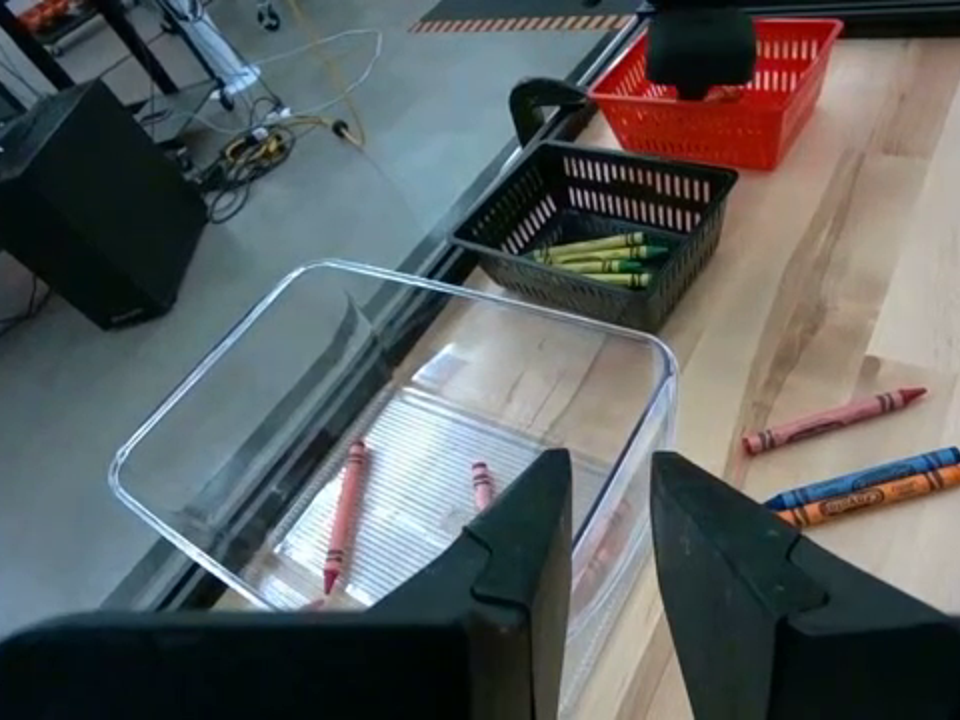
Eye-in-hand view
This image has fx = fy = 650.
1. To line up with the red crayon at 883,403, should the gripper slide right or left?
right
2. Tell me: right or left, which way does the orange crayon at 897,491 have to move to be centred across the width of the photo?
left
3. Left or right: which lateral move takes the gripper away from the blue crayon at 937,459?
left
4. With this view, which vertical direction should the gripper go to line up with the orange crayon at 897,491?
down
